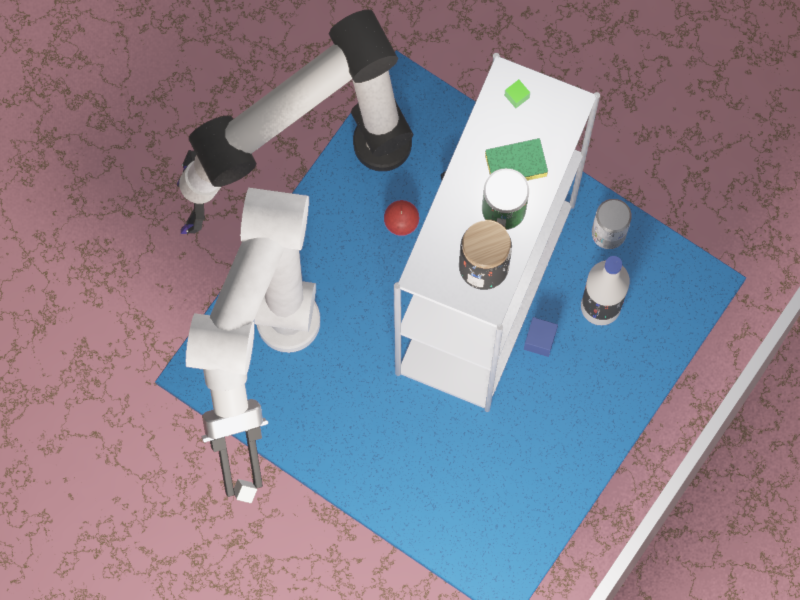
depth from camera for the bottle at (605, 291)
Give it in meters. 4.63 metres
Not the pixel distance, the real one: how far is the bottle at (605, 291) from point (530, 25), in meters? 1.17 metres
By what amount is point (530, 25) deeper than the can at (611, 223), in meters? 0.88 metres
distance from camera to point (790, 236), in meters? 5.51 metres
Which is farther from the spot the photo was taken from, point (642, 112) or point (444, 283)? point (642, 112)
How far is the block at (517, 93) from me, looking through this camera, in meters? 4.23 metres
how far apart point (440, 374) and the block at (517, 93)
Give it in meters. 0.75 metres
